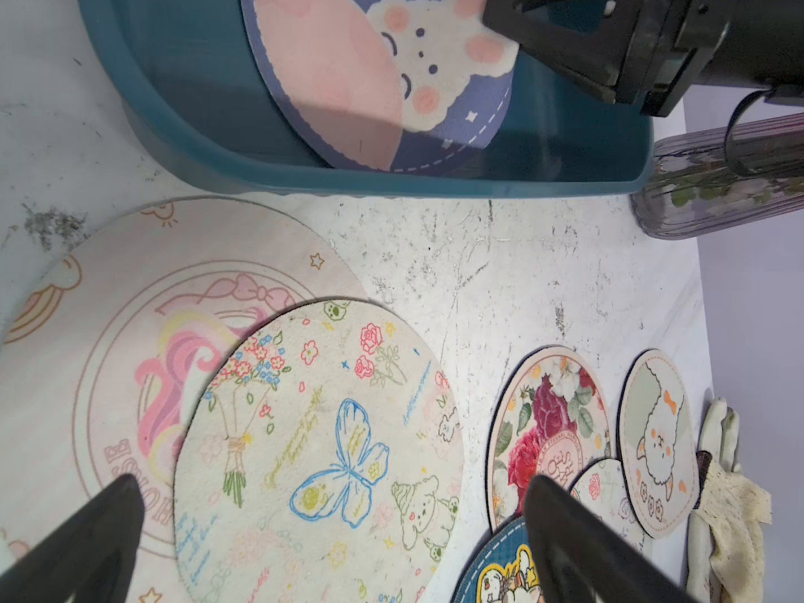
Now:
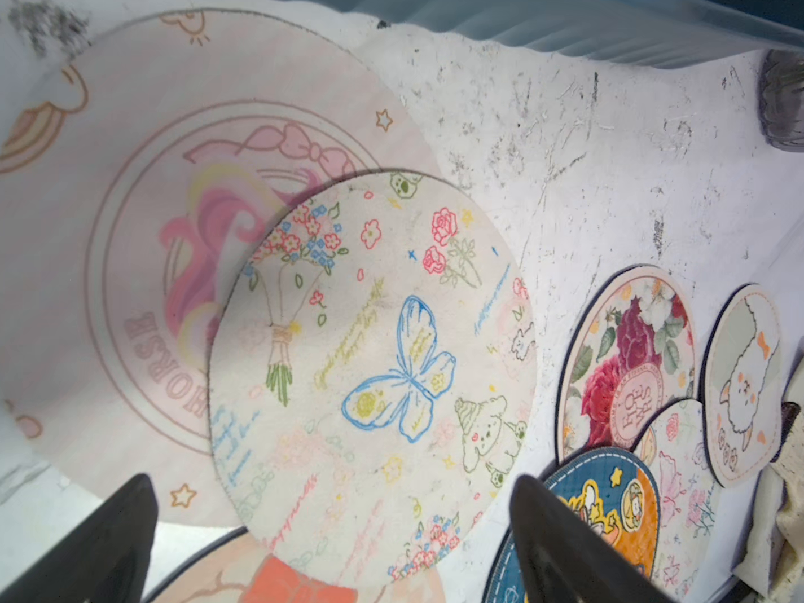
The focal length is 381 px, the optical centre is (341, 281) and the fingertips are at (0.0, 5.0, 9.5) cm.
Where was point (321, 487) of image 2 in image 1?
[273, 578]
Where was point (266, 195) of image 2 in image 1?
[222, 332]
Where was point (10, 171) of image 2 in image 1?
[18, 339]
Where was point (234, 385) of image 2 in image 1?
[195, 494]
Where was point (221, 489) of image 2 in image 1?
[184, 590]
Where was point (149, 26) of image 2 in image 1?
[130, 218]
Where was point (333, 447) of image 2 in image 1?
[283, 540]
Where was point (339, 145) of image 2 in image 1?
[281, 285]
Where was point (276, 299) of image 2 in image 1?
[231, 416]
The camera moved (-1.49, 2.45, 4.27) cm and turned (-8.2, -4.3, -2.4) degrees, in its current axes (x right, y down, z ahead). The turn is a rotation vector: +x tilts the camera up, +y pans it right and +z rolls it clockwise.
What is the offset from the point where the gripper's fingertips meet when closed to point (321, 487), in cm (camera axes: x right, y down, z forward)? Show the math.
Match in image 1: (273, 578)
Lens distortion: small
Corrected for the turn = (273, 578) rotated by (8.2, 4.3, 2.4) degrees = (297, 494)
Parallax in x = 297 - 321 = -24 px
Pixels from centre = 297 - 341 = -44 px
Depth = (focal length * move right - pixels from centre * move ahead) / parallax = (381 * (-1.49) - (-44) * 4.27) / (-24) = (-567.69 - (-187.88)) / (-24) = -379.81 / (-24) = 15.8 cm
Right of the camera ~ -0.8 cm
Down from the camera ~ 8.0 cm
Offset = (right, down, depth) - fingertips = (-0.8, 8.0, 15.8) - (0.0, 5.0, 9.5) = (-0.8, 3.0, 6.3) cm
If I closed now, would that point be between the fingertips? no
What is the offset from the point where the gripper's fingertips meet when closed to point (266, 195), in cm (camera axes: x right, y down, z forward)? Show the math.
Match in image 1: (222, 332)
Lens distortion: small, but non-square pixels can throw off triangulation
Depth ~ 14.4 cm
Right of the camera ~ -2.9 cm
Down from the camera ~ -3.0 cm
Offset = (right, down, depth) - fingertips = (-2.9, -3.0, 14.4) - (0.0, 5.0, 9.5) = (-2.9, -8.0, 4.9) cm
If I closed now, would that point be between the fingertips? no
